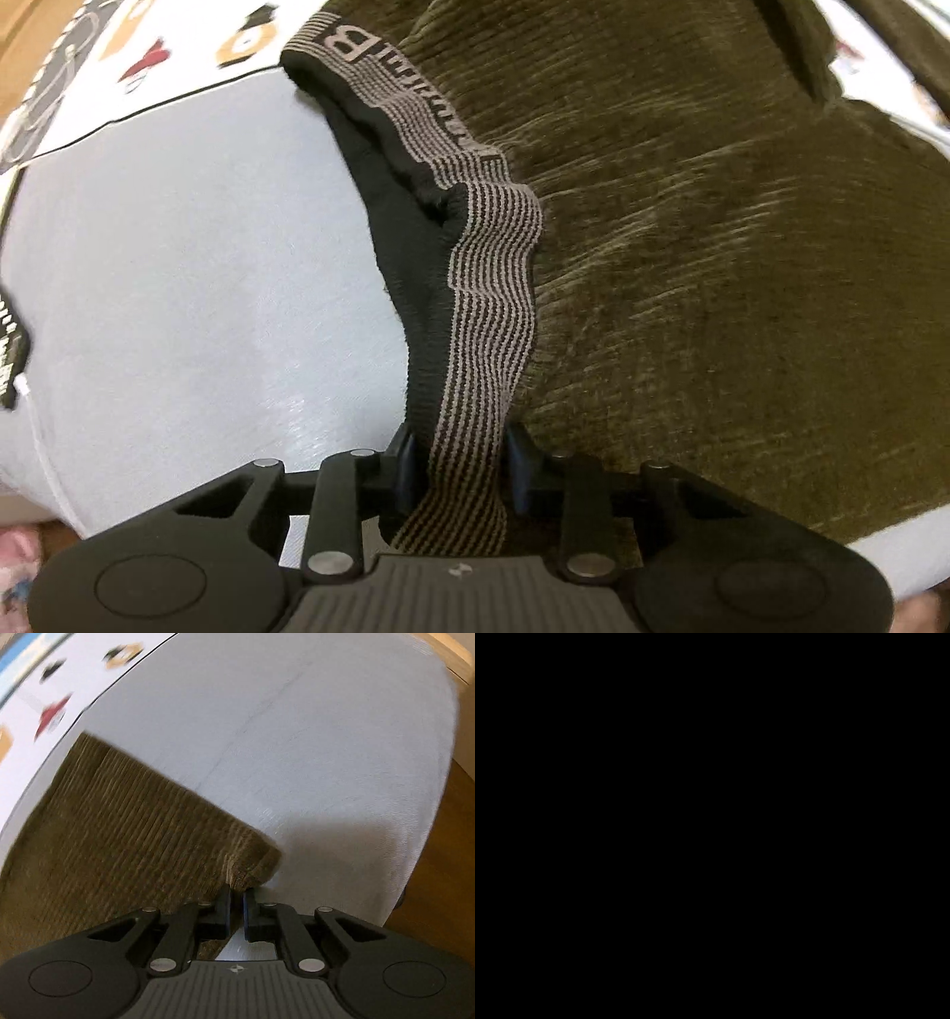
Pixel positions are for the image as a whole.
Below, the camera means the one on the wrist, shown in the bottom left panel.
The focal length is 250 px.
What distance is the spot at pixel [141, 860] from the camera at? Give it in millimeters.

159 mm

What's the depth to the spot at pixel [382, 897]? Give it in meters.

0.161 m

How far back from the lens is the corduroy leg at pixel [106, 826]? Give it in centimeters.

16.8 cm

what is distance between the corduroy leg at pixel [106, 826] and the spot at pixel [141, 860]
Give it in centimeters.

4.0 cm

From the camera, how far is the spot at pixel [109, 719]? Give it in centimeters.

23.2 cm

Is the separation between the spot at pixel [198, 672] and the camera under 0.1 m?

No

